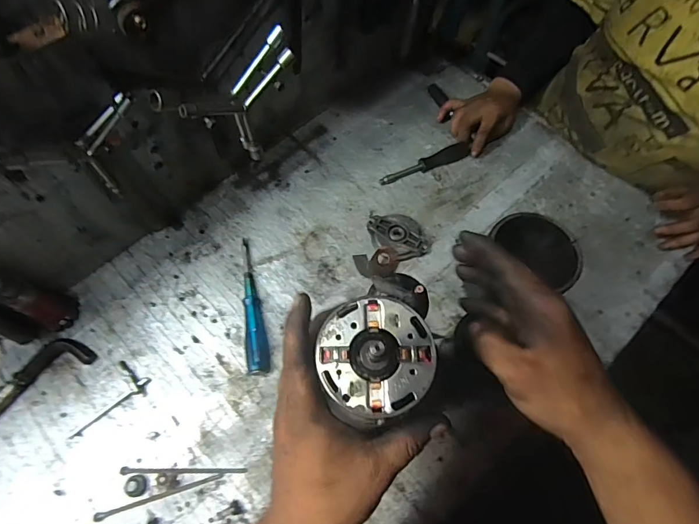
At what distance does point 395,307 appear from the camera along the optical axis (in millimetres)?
285

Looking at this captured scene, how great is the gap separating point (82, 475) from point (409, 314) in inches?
18.80

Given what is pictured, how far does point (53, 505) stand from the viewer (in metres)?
0.487

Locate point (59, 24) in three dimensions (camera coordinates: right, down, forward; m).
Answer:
(-0.232, -0.191, 0.331)

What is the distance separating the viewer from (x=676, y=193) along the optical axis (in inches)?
24.79

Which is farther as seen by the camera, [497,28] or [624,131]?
[497,28]

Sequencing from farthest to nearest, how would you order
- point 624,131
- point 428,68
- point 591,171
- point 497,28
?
point 497,28 > point 428,68 > point 591,171 > point 624,131

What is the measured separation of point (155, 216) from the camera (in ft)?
2.043

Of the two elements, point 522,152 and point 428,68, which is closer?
point 522,152

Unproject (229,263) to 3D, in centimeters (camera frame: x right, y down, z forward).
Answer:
(-17.7, 0.1, 62.3)

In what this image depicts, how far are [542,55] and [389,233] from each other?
1.057 m

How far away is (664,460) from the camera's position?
0.295 metres

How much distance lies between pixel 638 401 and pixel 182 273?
1733 mm

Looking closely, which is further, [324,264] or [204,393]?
[324,264]

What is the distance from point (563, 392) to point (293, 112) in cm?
56.4

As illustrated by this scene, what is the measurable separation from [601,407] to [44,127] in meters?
0.530

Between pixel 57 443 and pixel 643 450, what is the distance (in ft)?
1.976

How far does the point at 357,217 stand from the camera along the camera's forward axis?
663 mm

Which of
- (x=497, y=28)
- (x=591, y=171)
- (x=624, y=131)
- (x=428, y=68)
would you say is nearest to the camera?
(x=624, y=131)

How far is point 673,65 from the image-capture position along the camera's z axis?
0.545 meters

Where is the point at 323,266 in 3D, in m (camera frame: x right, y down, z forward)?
(-0.039, 0.005, 0.629)

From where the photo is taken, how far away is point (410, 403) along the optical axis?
0.879 ft

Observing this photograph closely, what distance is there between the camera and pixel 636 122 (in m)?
0.609
